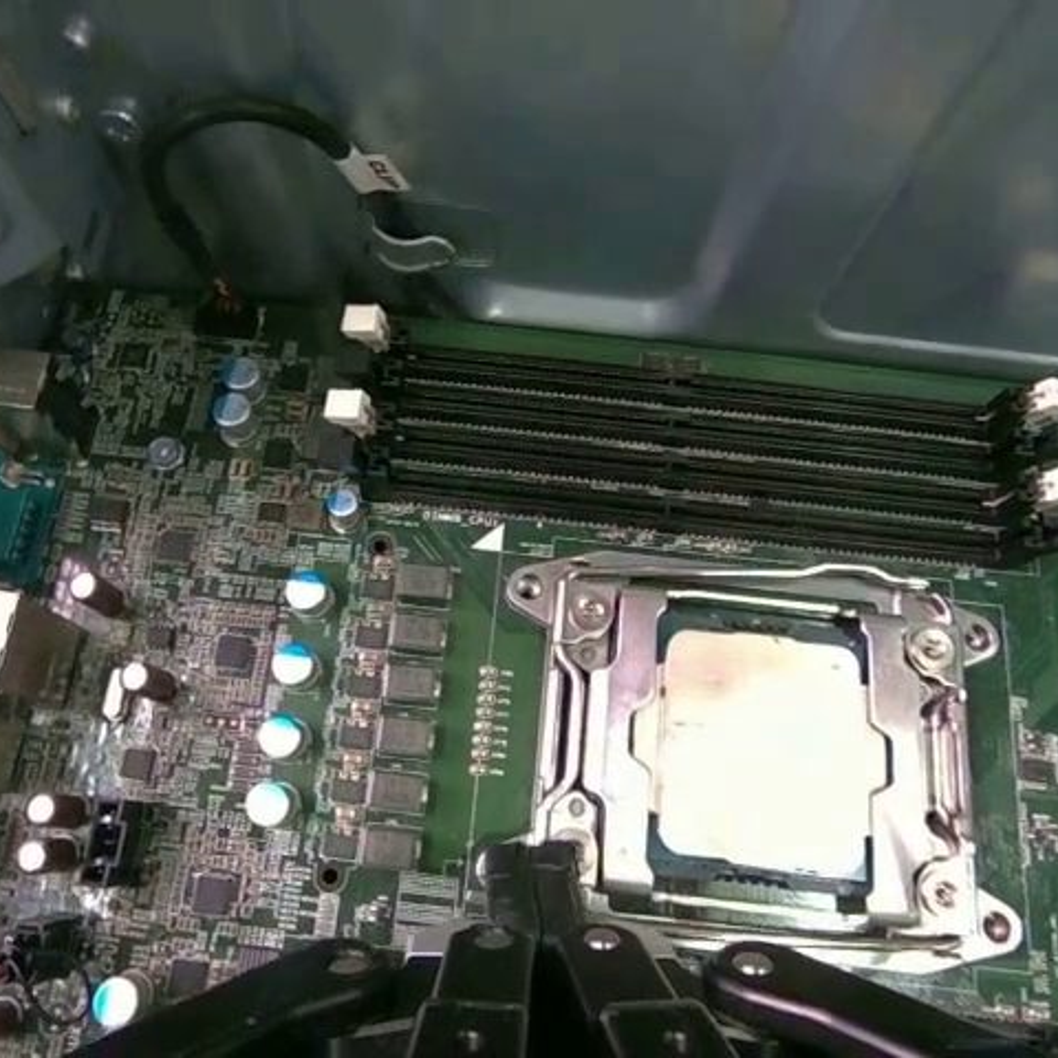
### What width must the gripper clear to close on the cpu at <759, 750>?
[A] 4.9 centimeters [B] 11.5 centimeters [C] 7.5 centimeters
A

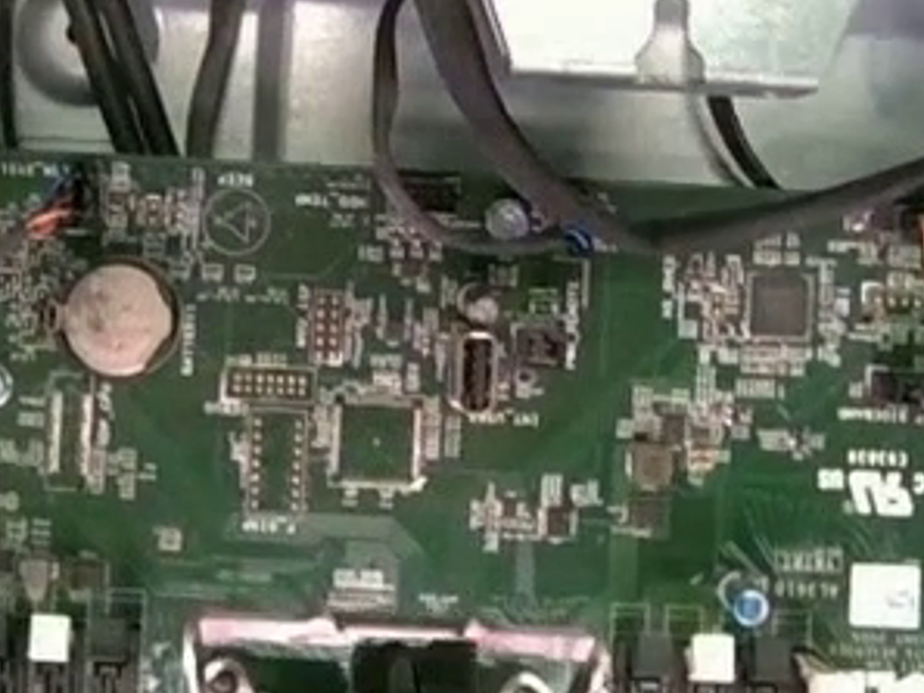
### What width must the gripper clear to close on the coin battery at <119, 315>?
2.2 centimeters.

